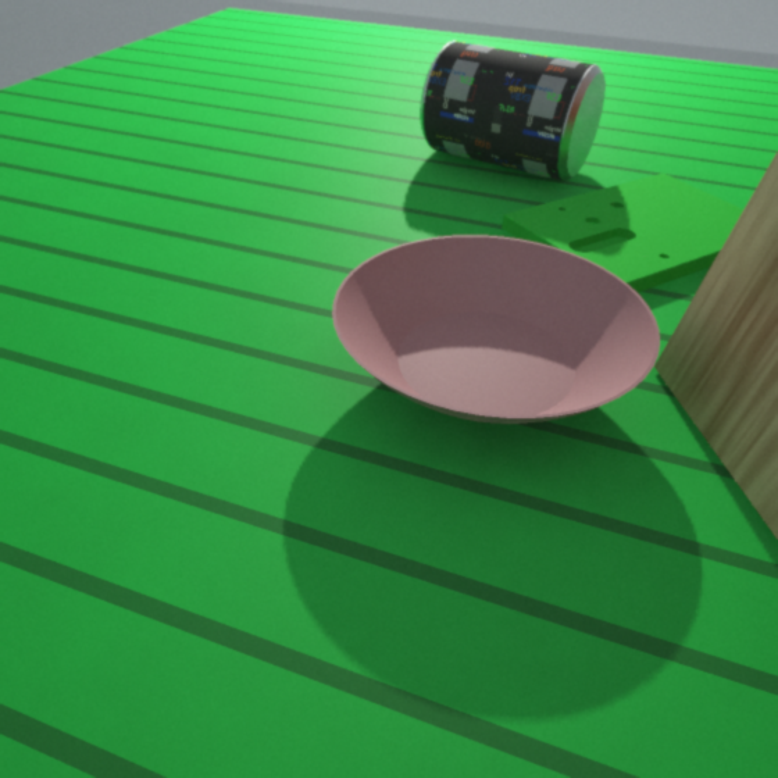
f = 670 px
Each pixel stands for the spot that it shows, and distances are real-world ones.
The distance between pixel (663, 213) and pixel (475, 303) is 168 mm.
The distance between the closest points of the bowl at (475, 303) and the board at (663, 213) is 41 mm.
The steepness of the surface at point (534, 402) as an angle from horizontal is 0 deg.
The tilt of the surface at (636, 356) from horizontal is 48 deg.
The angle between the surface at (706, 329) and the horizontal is 79 deg.
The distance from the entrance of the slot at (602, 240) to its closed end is 6 mm.
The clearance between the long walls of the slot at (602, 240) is 15 mm.
